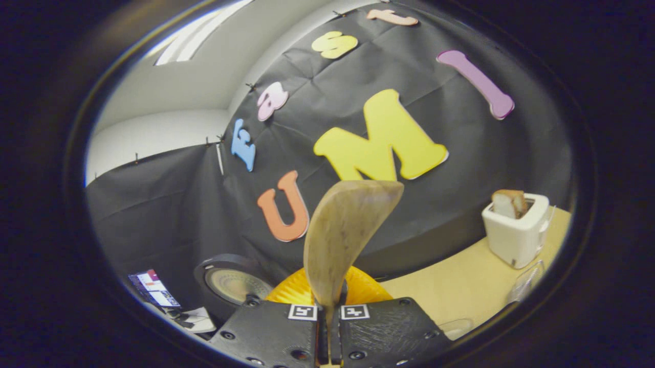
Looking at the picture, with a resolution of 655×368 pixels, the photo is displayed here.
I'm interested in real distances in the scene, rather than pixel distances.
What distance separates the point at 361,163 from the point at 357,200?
46.5 centimetres

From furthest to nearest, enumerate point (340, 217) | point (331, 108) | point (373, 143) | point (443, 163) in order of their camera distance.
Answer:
point (331, 108) → point (373, 143) → point (443, 163) → point (340, 217)

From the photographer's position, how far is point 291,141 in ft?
2.13

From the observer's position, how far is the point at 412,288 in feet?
1.25

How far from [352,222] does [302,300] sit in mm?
65

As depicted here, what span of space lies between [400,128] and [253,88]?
102.3cm

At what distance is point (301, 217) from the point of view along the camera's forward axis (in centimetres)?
61.8

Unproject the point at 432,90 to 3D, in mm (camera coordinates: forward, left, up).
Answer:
(356, -332, 359)

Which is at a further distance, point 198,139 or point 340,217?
point 198,139

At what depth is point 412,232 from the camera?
0.44 metres

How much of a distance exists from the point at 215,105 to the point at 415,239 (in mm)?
3060

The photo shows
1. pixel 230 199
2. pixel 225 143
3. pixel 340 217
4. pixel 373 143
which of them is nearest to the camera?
pixel 340 217

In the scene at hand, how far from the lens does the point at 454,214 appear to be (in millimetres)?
380

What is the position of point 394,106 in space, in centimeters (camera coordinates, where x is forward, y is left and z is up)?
(43.4, -20.8, 29.7)

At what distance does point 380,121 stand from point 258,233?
2.443ft

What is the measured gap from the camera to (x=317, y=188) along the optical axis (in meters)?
0.60

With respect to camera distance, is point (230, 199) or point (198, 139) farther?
point (198, 139)

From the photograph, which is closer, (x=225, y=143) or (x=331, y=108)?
(x=331, y=108)

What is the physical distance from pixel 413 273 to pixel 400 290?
94mm

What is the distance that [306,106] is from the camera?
61.7cm

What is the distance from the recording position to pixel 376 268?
20.09 inches

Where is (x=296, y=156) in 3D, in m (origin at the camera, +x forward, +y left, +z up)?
(0.642, 0.133, 0.148)

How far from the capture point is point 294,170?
2.102 feet
